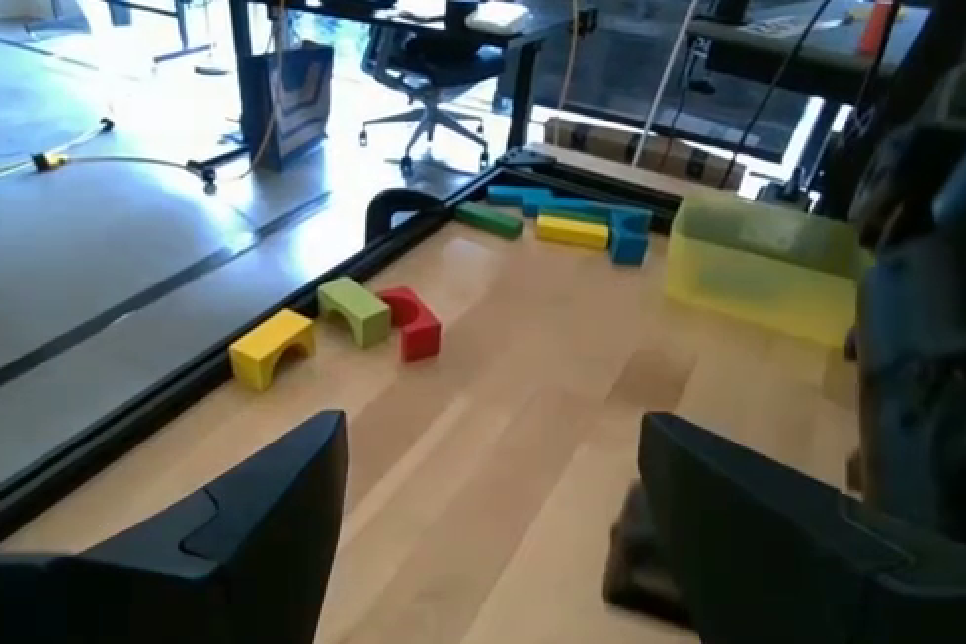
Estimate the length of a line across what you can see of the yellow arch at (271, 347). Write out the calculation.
Physical size ≈ 6.8 cm
Edges: (236, 377), (308, 318)
Apparent size = √((308 - 236)² + (377 - 318)²) = 93 px
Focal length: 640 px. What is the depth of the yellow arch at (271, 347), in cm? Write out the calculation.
Depth = focal length × physical size / apparent size = 640 × 6.8 / 93 = 46.8 cm
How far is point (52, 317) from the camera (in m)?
1.969
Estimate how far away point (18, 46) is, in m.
4.194
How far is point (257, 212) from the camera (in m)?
2.626
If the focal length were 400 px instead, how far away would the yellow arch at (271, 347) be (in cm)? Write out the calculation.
Depth = focal length × physical size / apparent size = 400 × 6.8 / 93 = 29.2 cm
